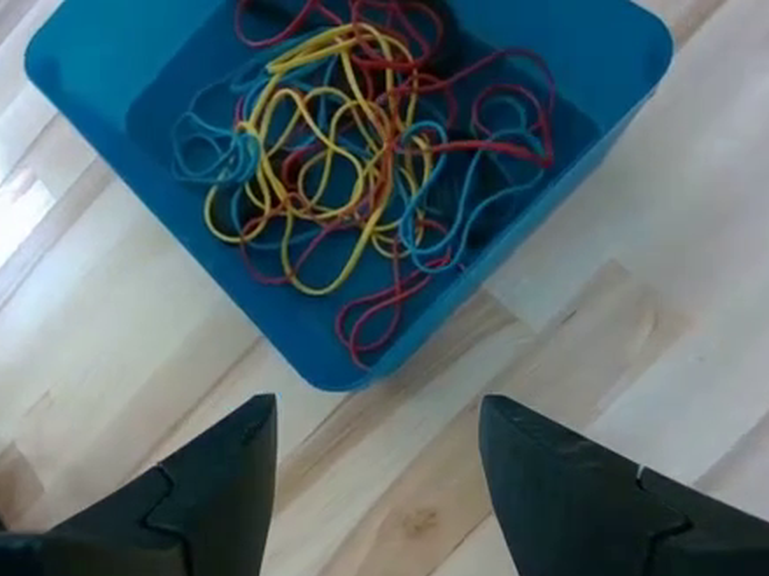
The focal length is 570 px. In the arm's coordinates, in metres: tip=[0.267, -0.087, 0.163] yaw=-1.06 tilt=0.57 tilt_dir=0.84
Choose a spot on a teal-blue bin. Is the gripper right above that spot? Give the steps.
Teal-blue bin: pixel (126, 55)
Where the gripper would land: (422, 425)
Offset right in the image ≈ -0.165 m
Offset up in the image ≈ 0.214 m
Image right, in the arm's axes = (cos(yaw), sin(yaw)) = (cos(-1.06), sin(-1.06)) = (0.489, -0.872)
Image up, in the arm's axes = (-sin(yaw), cos(yaw)) = (0.872, 0.489)
Move = offset right × image right + offset up × image up = -0.165 × (0.489, -0.872) + 0.214 × (0.872, 0.489) = (0.106, 0.249) m
Goal = tip + move = (0.267, -0.087) + (0.106, 0.249) = (0.373, 0.162) m
Length of the move = √(0.106² + 0.249²) = 0.271 m
Lined up (within 0.02 m)? 0.271 ≥ 0.02, so no
